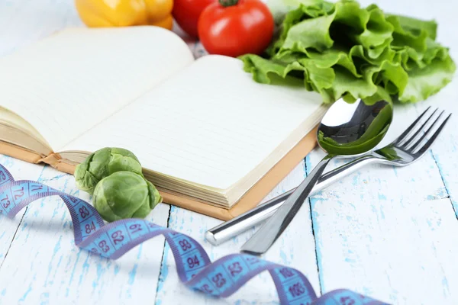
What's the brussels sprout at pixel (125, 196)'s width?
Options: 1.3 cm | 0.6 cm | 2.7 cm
2.7 cm
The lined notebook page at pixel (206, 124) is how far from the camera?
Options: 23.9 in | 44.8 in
23.9 in
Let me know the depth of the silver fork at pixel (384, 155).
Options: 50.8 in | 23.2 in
23.2 in
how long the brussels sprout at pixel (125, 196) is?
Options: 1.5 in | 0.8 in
1.5 in
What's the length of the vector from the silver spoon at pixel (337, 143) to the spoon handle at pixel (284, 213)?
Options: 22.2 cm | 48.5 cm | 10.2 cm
10.2 cm
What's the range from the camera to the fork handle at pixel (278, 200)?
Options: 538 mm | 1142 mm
538 mm
